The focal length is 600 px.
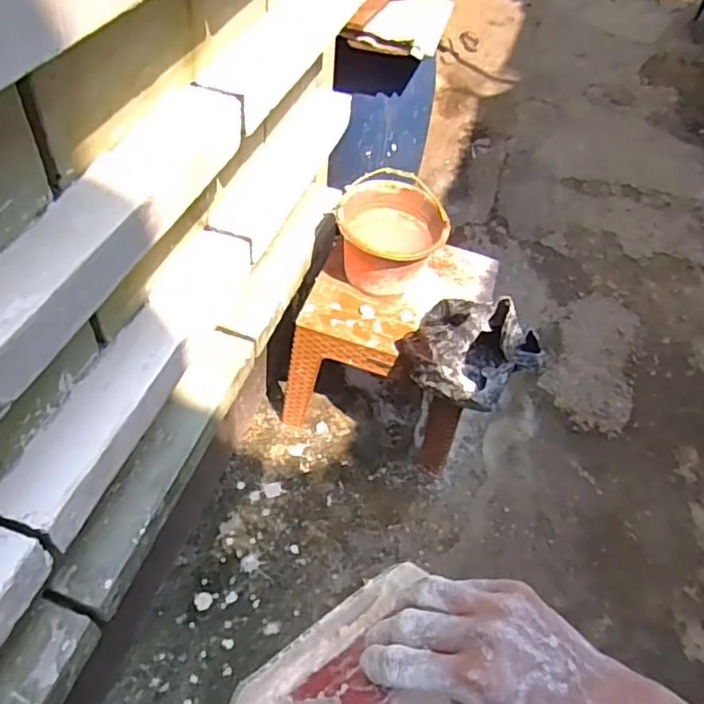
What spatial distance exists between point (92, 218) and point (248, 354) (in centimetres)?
64.3

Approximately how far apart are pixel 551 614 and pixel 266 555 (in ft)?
4.343

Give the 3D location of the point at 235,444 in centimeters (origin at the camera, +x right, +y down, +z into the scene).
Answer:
(-33.9, 27.0, 174.2)

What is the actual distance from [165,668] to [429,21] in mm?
1771

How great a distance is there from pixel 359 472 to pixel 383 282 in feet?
1.960

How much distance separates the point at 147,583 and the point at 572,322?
5.429ft

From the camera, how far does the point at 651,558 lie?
1.668 meters

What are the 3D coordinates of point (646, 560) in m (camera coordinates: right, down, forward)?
(0.817, 0.579, 1.667)

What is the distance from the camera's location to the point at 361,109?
72.41 inches

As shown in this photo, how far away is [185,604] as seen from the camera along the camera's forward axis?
1461 millimetres

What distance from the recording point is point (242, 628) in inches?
57.52

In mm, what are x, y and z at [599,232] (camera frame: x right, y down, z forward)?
(1036, -499, 2511)

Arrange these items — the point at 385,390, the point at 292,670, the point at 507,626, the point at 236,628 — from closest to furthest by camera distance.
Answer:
the point at 507,626 < the point at 292,670 < the point at 236,628 < the point at 385,390

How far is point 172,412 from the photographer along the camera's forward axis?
1196 mm

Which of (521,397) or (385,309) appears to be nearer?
(385,309)

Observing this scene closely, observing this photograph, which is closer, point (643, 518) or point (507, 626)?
point (507, 626)

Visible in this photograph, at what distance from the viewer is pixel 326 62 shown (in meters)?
1.541

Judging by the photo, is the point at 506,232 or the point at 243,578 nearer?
the point at 243,578

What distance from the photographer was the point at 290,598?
1.518 metres

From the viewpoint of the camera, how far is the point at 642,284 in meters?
2.365

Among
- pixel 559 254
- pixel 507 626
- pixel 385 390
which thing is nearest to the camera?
pixel 507 626

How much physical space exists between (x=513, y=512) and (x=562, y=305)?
34.83 inches

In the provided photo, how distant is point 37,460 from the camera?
0.809 metres
